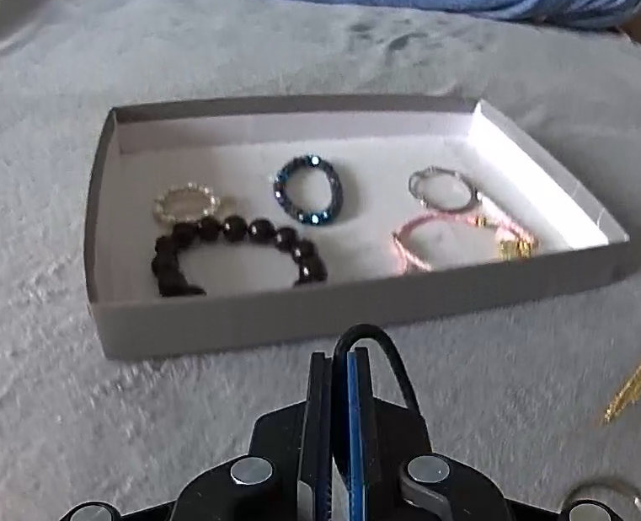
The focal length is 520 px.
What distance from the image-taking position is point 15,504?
0.514 feet

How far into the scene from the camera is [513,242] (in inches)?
12.07

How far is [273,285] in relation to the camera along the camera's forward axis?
10.33 inches

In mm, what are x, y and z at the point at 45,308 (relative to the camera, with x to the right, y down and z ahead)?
(-136, 25, 231)

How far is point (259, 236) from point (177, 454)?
13.1cm

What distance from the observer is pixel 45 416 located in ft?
0.619

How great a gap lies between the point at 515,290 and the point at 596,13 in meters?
0.910

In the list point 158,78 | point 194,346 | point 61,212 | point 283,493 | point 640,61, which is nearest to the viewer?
point 283,493

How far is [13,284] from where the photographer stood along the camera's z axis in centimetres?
23.9

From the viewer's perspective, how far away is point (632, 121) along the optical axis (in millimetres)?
542

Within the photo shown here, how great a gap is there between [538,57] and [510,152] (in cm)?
39.9

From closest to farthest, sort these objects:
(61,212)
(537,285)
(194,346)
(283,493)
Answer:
1. (283,493)
2. (194,346)
3. (537,285)
4. (61,212)

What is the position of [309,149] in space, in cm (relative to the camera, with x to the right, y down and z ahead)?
(-0.8, -8.1, 37.3)

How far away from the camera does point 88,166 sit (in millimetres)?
328

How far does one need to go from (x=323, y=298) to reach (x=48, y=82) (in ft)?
1.242

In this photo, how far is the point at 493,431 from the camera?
210 millimetres

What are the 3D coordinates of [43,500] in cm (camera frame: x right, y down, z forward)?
(-10.6, 9.1, 16.2)

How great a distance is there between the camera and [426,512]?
0.074 metres

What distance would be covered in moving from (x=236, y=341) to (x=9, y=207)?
0.183 meters

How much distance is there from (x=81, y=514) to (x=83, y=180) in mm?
290

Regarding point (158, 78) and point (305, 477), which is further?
point (158, 78)

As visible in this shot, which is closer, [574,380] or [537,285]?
[574,380]

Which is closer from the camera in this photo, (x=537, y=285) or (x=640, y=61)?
(x=537, y=285)
